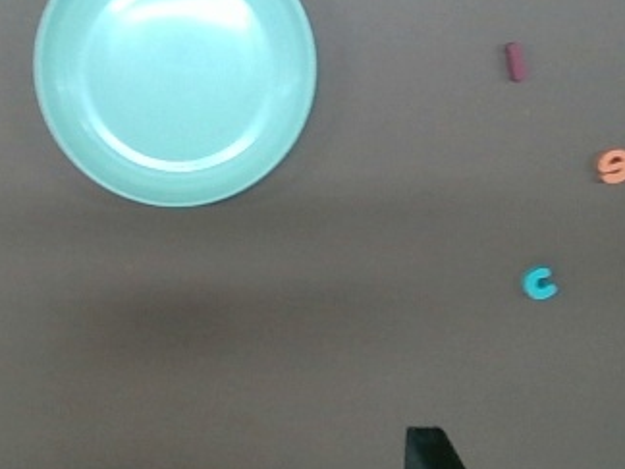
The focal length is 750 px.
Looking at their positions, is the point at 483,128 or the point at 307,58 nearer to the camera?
the point at 307,58

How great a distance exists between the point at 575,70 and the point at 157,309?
0.36m

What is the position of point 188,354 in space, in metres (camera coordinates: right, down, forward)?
(-0.098, 0.093, 0.590)

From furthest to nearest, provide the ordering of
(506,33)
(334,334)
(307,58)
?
(334,334) → (506,33) → (307,58)

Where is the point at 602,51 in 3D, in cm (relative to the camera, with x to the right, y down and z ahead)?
(21.5, -13.7, 56.9)

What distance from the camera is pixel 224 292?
22.89 inches

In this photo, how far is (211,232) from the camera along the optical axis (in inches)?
22.40

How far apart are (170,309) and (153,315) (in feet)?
0.05

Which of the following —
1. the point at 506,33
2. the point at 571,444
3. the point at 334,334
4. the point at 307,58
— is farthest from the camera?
the point at 571,444

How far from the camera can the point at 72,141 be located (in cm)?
52.2

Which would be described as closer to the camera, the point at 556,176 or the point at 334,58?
the point at 334,58

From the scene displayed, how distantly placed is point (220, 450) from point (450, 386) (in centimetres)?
18.9

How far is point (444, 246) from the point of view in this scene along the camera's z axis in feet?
1.94

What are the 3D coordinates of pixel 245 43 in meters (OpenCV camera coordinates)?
(-0.049, -0.139, 0.531)

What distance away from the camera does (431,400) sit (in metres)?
0.62

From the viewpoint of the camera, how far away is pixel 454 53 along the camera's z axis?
557 mm

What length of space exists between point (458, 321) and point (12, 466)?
37.3cm

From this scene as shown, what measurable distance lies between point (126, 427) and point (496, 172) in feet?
1.15

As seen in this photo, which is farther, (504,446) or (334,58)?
(504,446)

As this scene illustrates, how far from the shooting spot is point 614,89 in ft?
1.89

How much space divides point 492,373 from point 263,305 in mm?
191

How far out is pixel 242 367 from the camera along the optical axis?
0.60 meters

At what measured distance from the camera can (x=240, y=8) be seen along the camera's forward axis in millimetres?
525
